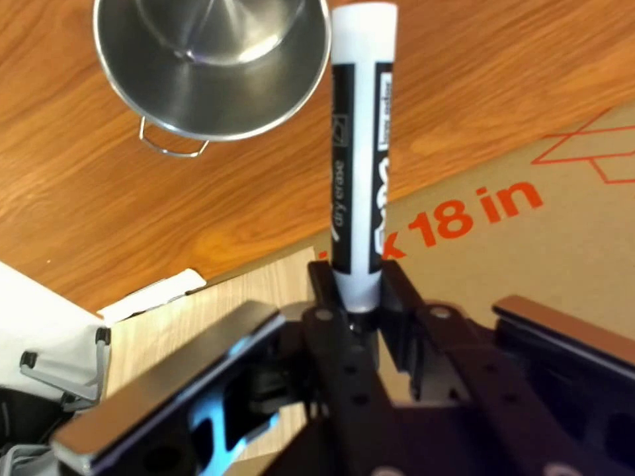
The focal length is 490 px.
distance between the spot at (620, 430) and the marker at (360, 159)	8.8 cm
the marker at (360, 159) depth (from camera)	14.1 cm
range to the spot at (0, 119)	28.7 cm
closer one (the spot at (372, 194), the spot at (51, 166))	The spot at (372, 194)
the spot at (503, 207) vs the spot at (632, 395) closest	The spot at (632, 395)
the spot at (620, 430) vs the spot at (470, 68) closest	The spot at (620, 430)
